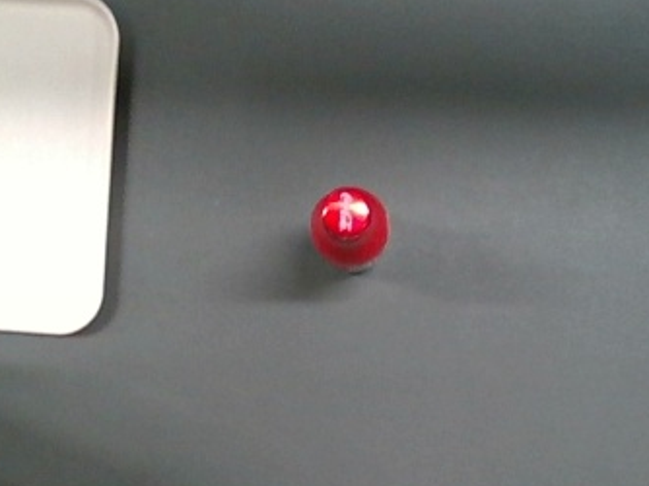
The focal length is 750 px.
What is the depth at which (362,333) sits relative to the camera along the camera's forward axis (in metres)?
0.60

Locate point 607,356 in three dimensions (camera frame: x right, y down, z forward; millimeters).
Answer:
(231, 93, 594)

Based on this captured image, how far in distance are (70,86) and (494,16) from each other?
350mm

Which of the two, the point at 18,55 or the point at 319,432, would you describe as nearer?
the point at 319,432

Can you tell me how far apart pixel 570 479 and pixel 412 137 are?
30.7 cm

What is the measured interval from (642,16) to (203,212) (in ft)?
1.29

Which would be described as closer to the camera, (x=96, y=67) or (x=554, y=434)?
(x=554, y=434)

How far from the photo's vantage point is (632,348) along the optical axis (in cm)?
59.4

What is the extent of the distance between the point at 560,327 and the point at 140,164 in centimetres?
36.6

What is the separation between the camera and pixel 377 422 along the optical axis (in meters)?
0.60

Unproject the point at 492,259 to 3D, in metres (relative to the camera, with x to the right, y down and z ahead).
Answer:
(0.137, 0.014, 0.606)

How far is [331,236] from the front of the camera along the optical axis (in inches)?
17.31

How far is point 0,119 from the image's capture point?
2.079ft

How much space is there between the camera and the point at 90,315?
2.013 ft

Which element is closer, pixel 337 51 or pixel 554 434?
pixel 554 434

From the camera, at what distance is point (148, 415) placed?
1.983 feet

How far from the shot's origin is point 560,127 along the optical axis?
616 mm

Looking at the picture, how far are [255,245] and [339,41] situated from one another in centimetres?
17.9

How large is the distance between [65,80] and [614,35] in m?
0.45

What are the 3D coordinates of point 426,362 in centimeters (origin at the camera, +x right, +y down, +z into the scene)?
(8.3, 9.8, 60.0)

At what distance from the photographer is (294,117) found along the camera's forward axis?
625mm
